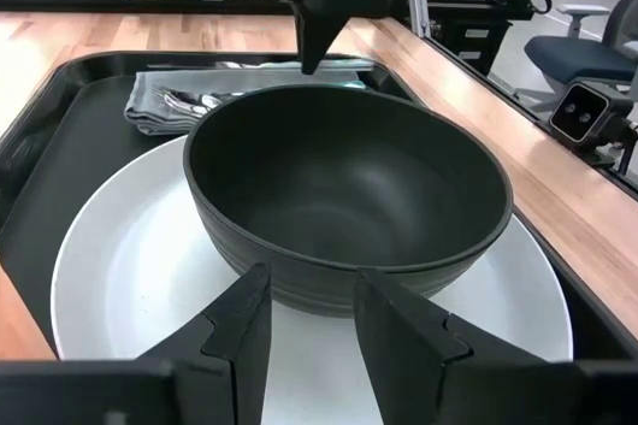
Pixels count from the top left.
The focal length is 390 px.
What is the distance between the camera and the bowl located at <347, 196> in inches? No need to be exact.
Roughly 10 inches from the viewpoint.
Do we move right or left to line up with the bowl located at <347, 196>?
Looks like right.
